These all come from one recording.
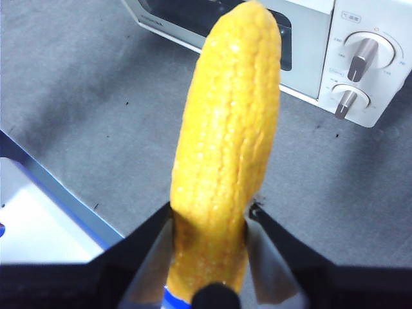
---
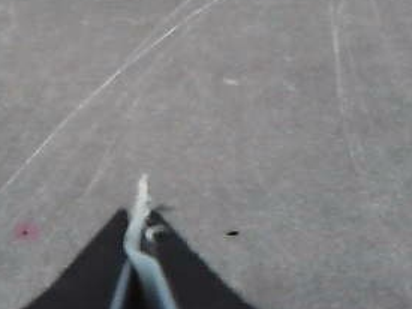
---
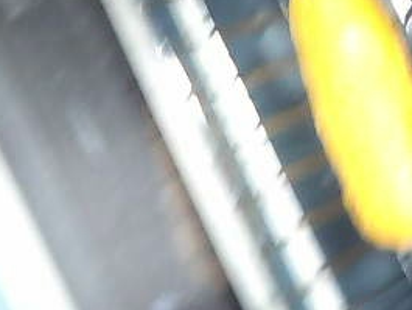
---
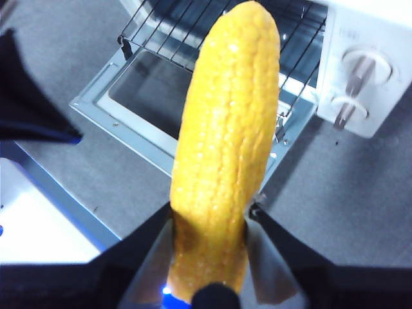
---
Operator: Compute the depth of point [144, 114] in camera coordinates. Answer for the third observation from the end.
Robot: approx. 35.6 centimeters
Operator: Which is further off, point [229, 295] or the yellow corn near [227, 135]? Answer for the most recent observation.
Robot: the yellow corn near [227, 135]
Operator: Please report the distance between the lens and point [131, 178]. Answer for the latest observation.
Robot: approx. 40.9 centimeters
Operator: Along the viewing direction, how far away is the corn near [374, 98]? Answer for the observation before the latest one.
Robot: approx. 30.4 centimeters
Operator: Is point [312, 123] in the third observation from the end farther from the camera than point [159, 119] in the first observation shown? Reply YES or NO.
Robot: NO
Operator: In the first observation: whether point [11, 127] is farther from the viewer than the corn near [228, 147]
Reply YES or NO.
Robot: YES
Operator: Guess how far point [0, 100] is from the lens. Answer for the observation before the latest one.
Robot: approx. 32.9 centimeters
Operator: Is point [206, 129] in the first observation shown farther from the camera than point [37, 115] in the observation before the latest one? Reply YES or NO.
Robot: NO
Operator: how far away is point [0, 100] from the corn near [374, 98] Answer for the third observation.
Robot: approx. 16.9 centimeters
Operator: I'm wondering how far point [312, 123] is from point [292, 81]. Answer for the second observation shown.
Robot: approx. 4.0 centimeters
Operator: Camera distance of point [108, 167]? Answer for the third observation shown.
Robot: approx. 35.6 centimeters
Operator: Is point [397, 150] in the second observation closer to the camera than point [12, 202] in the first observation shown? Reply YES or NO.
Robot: YES
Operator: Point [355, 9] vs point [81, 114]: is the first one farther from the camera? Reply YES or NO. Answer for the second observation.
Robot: YES
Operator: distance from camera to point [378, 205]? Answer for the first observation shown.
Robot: approx. 32.6 centimeters
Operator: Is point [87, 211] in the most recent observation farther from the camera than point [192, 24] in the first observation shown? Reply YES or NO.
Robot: YES
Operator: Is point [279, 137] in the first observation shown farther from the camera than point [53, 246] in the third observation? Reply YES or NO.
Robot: YES
